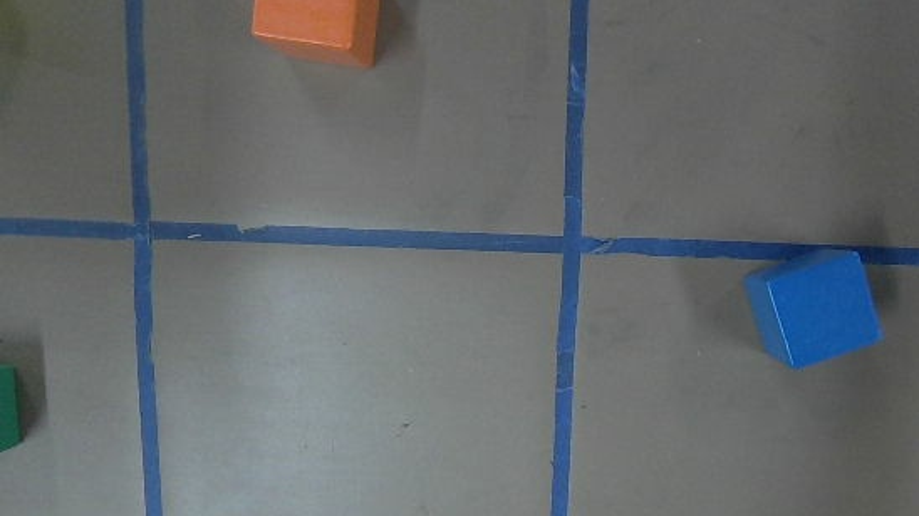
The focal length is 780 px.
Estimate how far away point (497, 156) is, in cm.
43.4
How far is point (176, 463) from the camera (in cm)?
46.7
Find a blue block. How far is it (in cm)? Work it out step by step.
Pixel: (814, 312)
Opposite edges: (759, 326), (868, 289)
Apparent span = sqrt((868 - 759)**2 + (326 - 289)**2) = 115 px
True span ~ 5.9 cm
Distance from the camera = focal length * true span / apparent span = 780 * 5.9 / 115 = 40.0 cm
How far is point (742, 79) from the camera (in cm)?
42.6
